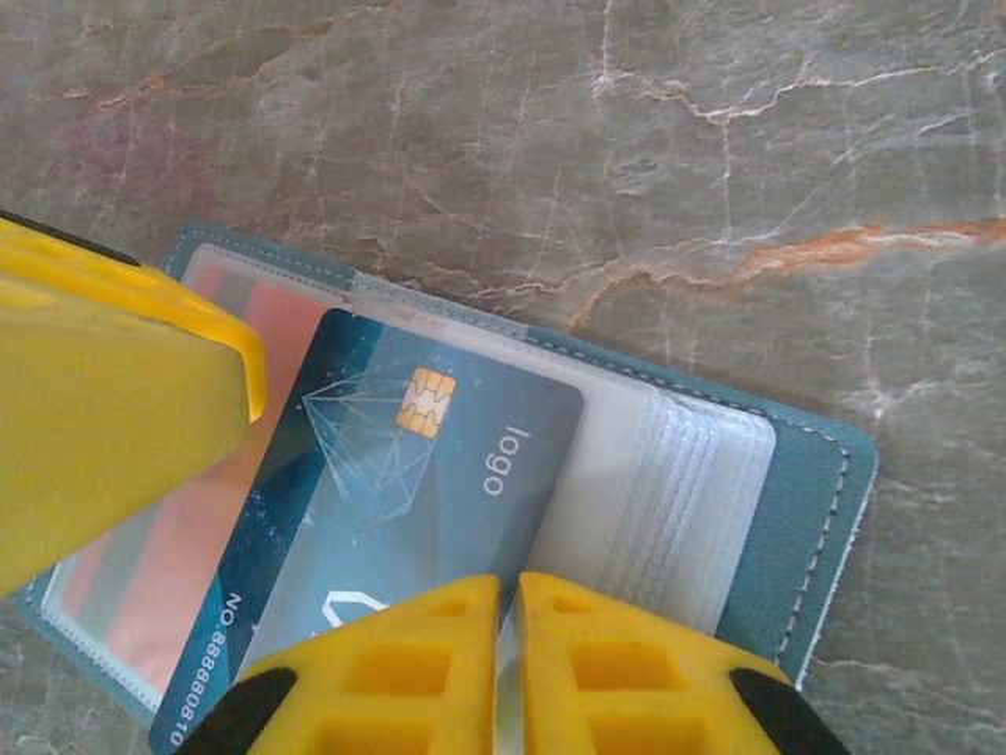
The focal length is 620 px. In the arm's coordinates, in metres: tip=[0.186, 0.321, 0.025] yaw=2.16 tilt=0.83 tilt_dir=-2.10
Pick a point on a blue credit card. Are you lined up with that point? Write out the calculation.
Blue credit card: pixel (409, 471)
Where the gripper would land, going straight down: (542, 597)
Gap right in the picture ≈ -0.017 m
Gap up in the picture ≈ 0.021 m
Picture right, in the arm's axes = (cos(yaw), sin(yaw)) = (cos(2.16), sin(2.16)) = (-0.556, 0.831)
Picture up, in the arm's axes = (-sin(yaw), cos(yaw)) = (-0.831, -0.556)
Move = gap right * picture right + gap up * picture up = -0.017 * (-0.556, 0.831) + 0.021 * (-0.831, -0.556) = (-0.008, -0.026) m
New position = tip + move = (0.186, 0.321) + (-0.008, -0.026) = (0.178, 0.295) m
Distance to move = sqrt((-0.008)^2 + (-0.026)^2) = 0.027 m
Lined up (within 0.02 m)? 0.027 >= 0.02, so no
